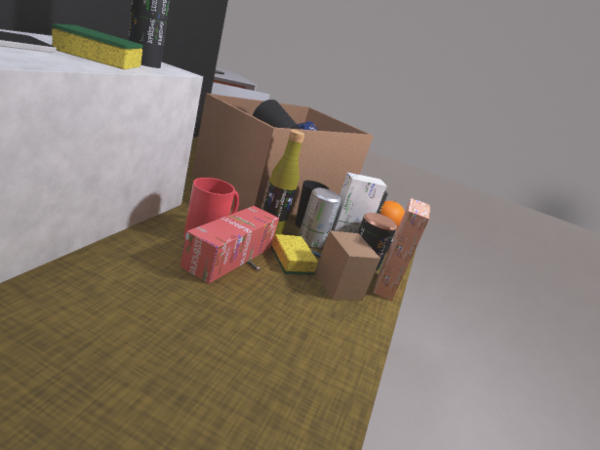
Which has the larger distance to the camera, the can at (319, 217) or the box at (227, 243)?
the can
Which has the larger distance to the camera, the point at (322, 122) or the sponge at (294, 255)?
the point at (322, 122)
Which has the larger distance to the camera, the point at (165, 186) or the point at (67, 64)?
the point at (165, 186)
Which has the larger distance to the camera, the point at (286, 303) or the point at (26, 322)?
the point at (286, 303)
